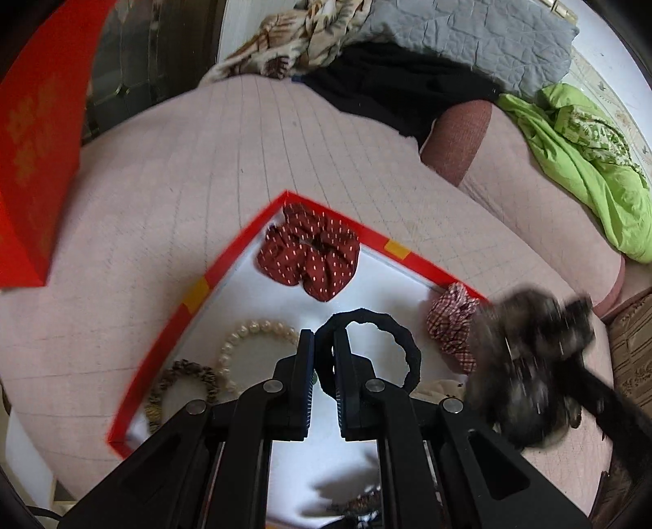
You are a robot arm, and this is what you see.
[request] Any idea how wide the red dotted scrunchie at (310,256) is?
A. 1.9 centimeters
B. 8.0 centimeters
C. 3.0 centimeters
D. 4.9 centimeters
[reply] B. 8.0 centimeters
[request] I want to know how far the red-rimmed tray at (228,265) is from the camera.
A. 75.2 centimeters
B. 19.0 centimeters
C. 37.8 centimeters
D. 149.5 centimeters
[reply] B. 19.0 centimeters
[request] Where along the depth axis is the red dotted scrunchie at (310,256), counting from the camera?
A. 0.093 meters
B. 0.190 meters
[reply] B. 0.190 meters
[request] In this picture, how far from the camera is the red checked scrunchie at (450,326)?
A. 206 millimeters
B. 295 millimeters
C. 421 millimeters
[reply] A. 206 millimeters
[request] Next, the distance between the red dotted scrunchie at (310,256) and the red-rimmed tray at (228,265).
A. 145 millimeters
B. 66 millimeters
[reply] B. 66 millimeters
